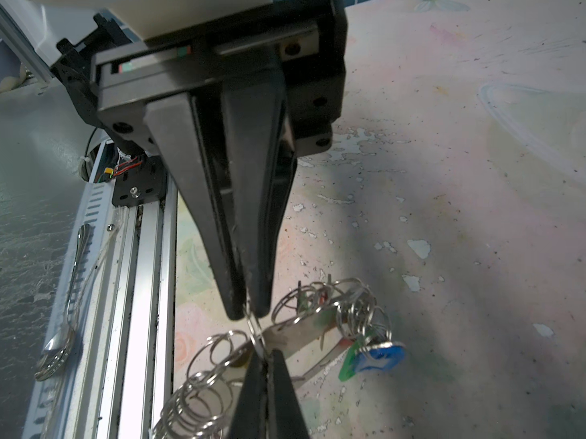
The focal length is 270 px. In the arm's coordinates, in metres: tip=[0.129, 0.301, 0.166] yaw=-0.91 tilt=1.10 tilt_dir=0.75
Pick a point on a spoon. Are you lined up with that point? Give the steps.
Spoon: at (55, 354)
Where the gripper would land if lowered vertically: (292, 395)
Gap right in the image ≈ -0.216 m
Gap up in the image ≈ 0.031 m
Image right, in the arm's axes = (cos(yaw), sin(yaw)) = (cos(-0.91), sin(-0.91)) = (0.614, -0.790)
Image up, in the arm's axes = (-sin(yaw), cos(yaw)) = (0.790, 0.614)
Move = gap right * image right + gap up * image up = -0.216 * (0.614, -0.790) + 0.031 * (0.790, 0.614) = (-0.108, 0.190) m
Target = tip + move = (0.129, 0.301) + (-0.108, 0.190) = (0.021, 0.491) m
Distance to move = sqrt((-0.108)^2 + 0.190^2) = 0.219 m
Lined up (within 0.02 m)? 0.219 >= 0.02, so no
